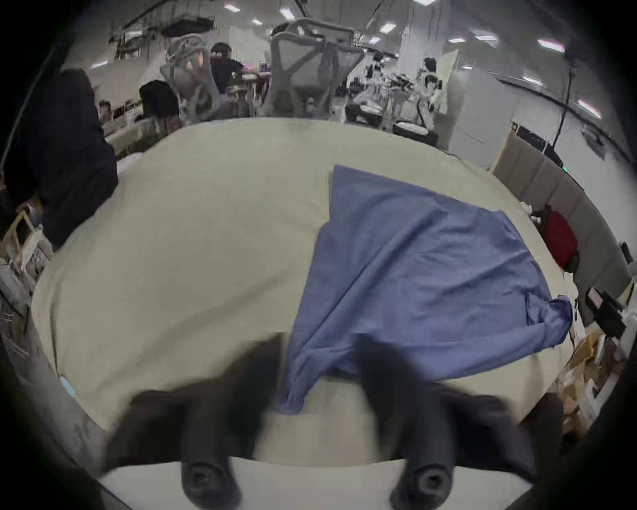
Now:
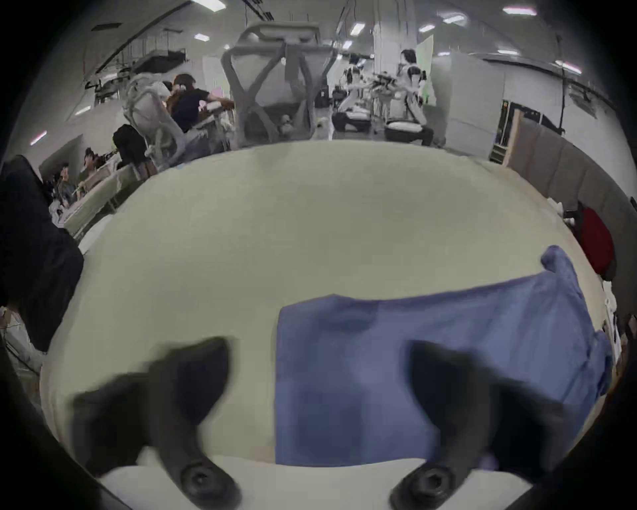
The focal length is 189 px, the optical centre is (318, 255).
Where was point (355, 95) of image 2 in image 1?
[372, 90]
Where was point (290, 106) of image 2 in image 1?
[316, 90]
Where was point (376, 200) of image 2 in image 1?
[370, 159]
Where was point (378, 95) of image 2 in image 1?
[394, 94]
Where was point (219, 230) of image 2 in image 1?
[271, 155]
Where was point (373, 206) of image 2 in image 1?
[368, 161]
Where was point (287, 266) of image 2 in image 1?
[317, 172]
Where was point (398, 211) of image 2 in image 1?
[383, 165]
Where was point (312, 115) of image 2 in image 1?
[331, 102]
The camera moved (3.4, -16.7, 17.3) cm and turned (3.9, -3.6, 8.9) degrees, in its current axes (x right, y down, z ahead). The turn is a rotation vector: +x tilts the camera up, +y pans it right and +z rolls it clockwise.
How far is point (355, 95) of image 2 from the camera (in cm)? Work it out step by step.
Match in image 1: (372, 90)
Lens distortion: too large to triangulate
Depth ≈ 242.3 cm
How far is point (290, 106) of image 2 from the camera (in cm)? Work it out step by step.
Match in image 1: (316, 90)
Lens distortion: too large to triangulate
Depth ≈ 69.8 cm
